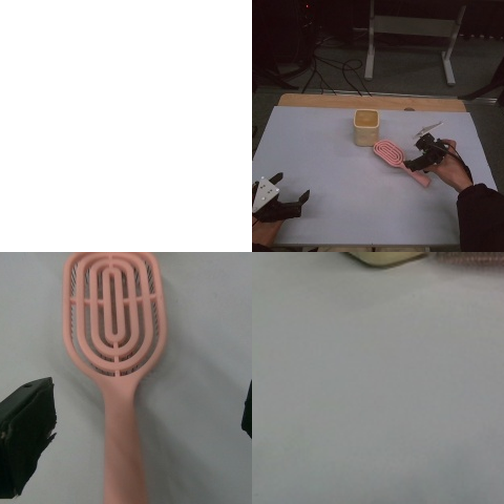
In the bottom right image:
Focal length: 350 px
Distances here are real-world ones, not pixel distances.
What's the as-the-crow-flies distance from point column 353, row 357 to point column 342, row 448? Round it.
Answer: 7 cm.
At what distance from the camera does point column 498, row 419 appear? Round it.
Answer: 20 cm.
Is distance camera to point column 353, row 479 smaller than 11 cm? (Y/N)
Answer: N.
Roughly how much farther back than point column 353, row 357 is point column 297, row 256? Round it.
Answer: 11 cm.
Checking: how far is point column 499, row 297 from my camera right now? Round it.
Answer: 30 cm.
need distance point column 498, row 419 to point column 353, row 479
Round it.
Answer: 9 cm.
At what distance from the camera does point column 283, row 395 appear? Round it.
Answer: 20 cm.
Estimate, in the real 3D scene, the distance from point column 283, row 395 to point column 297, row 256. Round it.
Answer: 20 cm.
